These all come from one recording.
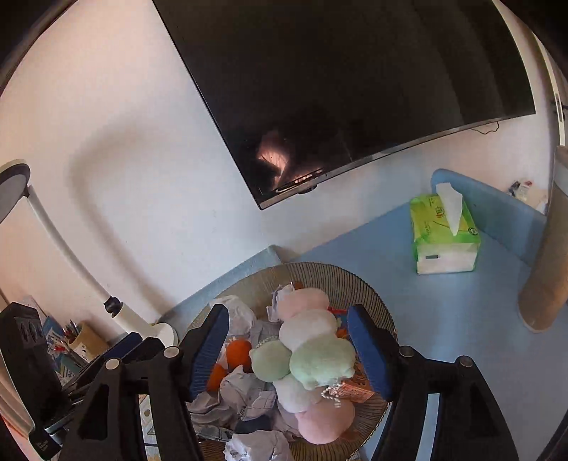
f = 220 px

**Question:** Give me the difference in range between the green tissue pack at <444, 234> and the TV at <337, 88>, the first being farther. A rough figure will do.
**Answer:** Approx. 34 millimeters

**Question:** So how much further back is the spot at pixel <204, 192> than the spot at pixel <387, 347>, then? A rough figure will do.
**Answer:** Approx. 258 millimeters

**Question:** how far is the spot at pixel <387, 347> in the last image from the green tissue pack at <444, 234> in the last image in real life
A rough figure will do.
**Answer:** Approx. 239 millimeters

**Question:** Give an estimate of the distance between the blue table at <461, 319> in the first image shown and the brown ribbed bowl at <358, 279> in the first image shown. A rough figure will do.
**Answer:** Approx. 153 millimeters

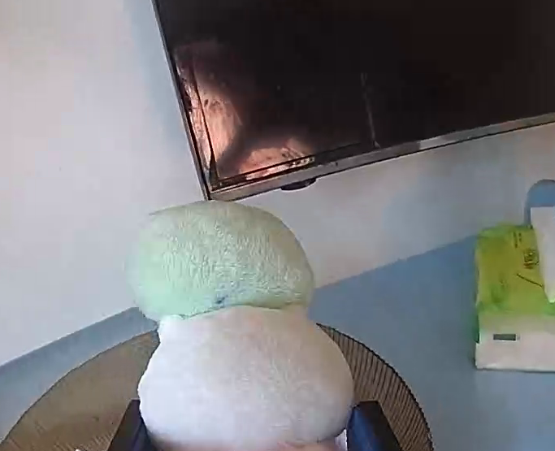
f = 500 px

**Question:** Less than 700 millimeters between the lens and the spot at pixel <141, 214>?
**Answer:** Yes

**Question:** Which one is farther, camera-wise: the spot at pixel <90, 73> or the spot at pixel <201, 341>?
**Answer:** The spot at pixel <90, 73>

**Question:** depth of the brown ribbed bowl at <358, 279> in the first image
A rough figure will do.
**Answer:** Approx. 225 millimeters

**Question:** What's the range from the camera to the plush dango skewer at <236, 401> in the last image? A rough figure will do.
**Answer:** Approx. 100 millimeters

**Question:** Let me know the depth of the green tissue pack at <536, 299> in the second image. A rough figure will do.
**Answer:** Approx. 330 millimeters

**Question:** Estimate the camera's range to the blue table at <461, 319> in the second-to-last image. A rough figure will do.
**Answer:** Approx. 198 millimeters

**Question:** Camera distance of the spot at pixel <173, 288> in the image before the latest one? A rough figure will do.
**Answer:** Approx. 410 millimeters

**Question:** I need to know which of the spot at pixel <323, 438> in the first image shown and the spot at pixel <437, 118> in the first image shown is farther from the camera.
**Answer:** The spot at pixel <437, 118> in the first image shown

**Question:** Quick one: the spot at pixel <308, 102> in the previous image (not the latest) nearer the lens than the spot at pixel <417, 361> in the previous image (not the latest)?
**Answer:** No

